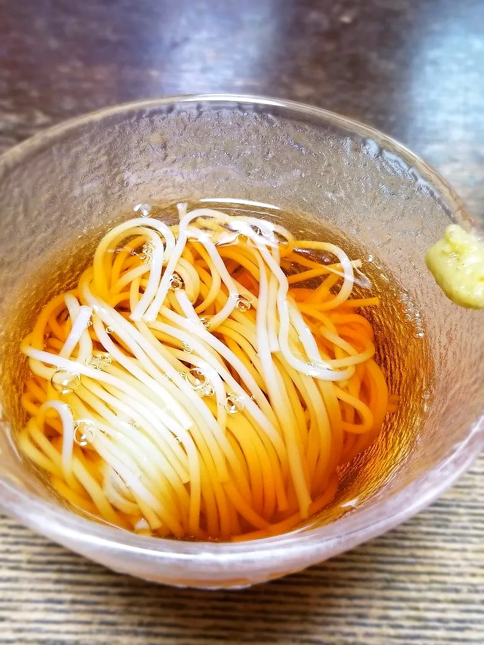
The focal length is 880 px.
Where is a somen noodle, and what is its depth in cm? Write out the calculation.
Location: (204, 377)
Edges: (21, 432), (371, 331)
Size in the image = √((371 − 21)² + (432 − 331)²) = 364 px
True size ≈ 8.0 cm
Distance = focal length × true size ÷ size in the image = 880 × 8.0 ÷ 364 = 19.3 cm
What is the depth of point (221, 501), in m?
0.185
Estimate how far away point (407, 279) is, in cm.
20.4
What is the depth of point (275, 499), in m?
0.188
